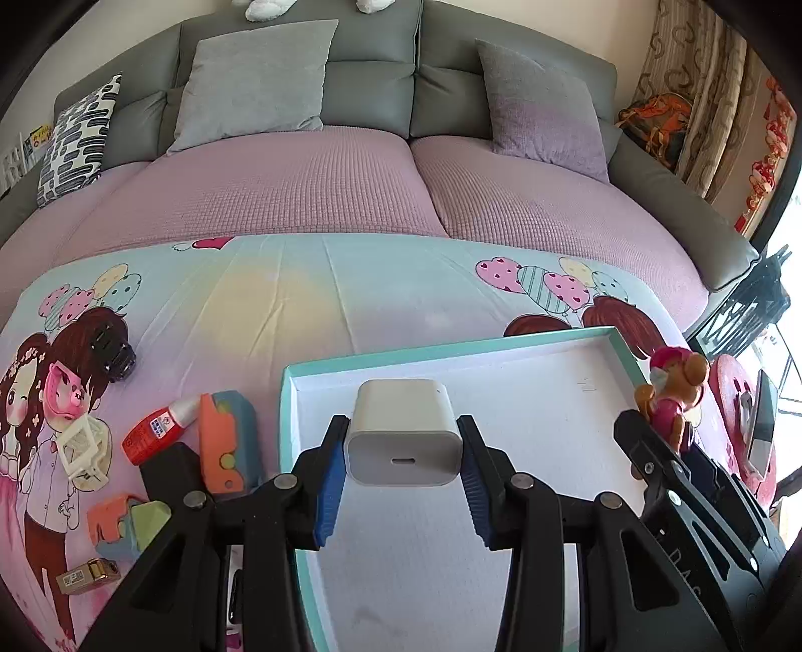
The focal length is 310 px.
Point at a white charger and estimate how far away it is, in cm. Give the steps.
Pixel: (402, 440)
Opposite edges: (348, 433), (458, 433)
Size in pixels = 458 − 348 = 110 px
Actual size ≈ 3.8 cm
Depth = focal length × actual size / size in pixels = 310 × 3.8 / 110 = 10.7 cm
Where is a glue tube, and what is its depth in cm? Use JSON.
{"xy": [163, 426], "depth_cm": 15.8}
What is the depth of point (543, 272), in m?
0.32
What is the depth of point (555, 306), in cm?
28.7
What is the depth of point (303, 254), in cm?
29.0
